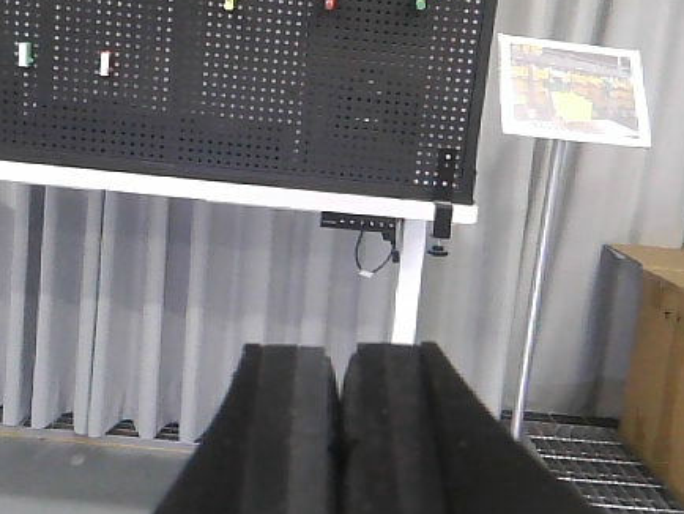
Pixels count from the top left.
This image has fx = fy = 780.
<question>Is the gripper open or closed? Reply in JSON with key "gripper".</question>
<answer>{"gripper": "closed"}</answer>
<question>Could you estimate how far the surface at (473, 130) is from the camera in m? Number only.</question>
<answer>1.23</answer>
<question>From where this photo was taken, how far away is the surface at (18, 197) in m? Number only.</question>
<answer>1.89</answer>
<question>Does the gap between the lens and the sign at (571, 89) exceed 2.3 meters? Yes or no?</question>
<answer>No</answer>
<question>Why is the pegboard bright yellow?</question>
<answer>The pegboard is actually black, not yellow.</answer>
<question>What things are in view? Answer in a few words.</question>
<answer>Pegboard, curtain, sign on a stand, cardboard box, gripper</answer>
